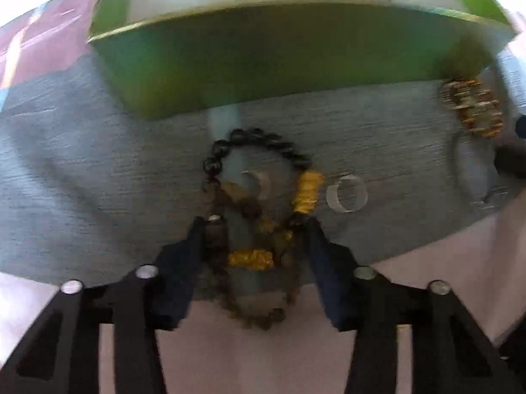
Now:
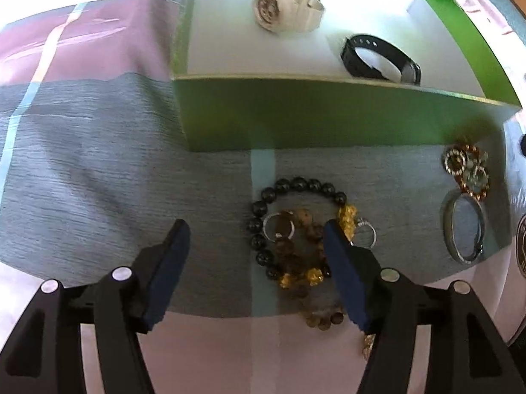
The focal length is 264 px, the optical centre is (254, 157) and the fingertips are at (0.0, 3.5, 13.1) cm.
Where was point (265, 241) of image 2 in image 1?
[233, 209]
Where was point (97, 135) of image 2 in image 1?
[58, 124]
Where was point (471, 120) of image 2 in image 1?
[463, 46]
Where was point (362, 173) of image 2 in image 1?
[344, 118]
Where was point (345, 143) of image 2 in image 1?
[319, 86]
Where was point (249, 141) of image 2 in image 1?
[204, 98]
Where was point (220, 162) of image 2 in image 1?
[176, 127]
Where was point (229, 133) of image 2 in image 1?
[179, 92]
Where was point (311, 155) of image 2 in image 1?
[280, 104]
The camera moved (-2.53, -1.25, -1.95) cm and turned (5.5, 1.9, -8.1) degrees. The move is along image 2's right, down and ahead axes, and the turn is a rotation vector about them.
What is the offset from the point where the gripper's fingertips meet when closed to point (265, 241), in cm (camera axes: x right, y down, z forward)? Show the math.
In image 1: (233, 209)
Lens distortion: small
With the camera's turn undone = (233, 209) rotated by (-5.5, -1.9, 8.1) degrees = (214, 232)
Disparity in x = 214 - 265 = -51 px
Pixels from centre = 214 - 254 = -40 px
Depth = (focal length * move right - pixels from centre * move ahead) / disparity = (264 * (-2.53) - (-40) * (-1.95)) / (-51) = (-667.92 - 78) / (-51) = -745.92 / (-51) = 14.6 cm
Right of the camera ≈ 0.7 cm
Down from the camera ≈ 4.9 cm
From the fingertips = (right, down, depth) - fingertips = (0.7, 4.9, 14.6) - (0.0, 3.5, 13.1) = (0.7, 1.4, 1.5) cm
Between the fingers? maybe
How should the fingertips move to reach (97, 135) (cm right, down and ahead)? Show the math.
In image 1: (58, 124)
Lens distortion: too large to triangulate
Estimated depth ≈ 15.8 cm
Right of the camera ≈ -10.8 cm
Down from the camera ≈ -1.5 cm
From the fingertips = (right, down, depth) - fingertips = (-10.8, -1.5, 15.8) - (0.0, 3.5, 13.1) = (-10.8, -5.0, 2.7) cm
Between the fingers? no
